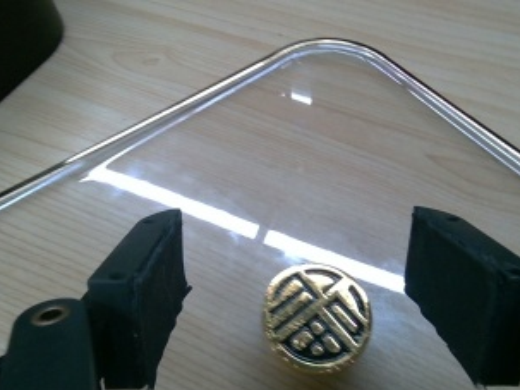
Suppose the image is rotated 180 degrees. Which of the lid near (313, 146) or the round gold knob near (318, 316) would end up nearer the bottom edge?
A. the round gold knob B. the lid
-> B
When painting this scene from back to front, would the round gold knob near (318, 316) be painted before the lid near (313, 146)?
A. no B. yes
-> A
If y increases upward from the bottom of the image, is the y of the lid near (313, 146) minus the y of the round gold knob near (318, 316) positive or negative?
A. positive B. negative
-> A
